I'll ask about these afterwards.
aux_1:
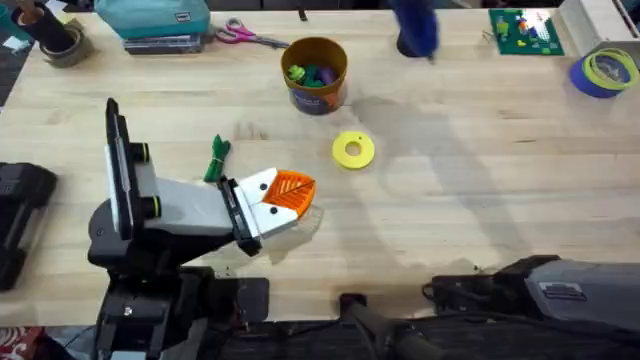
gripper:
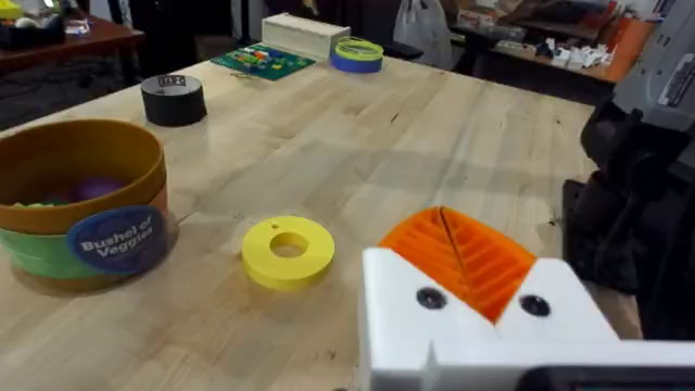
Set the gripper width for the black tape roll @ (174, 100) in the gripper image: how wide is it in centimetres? 8.5 centimetres.
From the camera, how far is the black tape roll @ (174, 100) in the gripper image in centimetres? 56.9 centimetres.
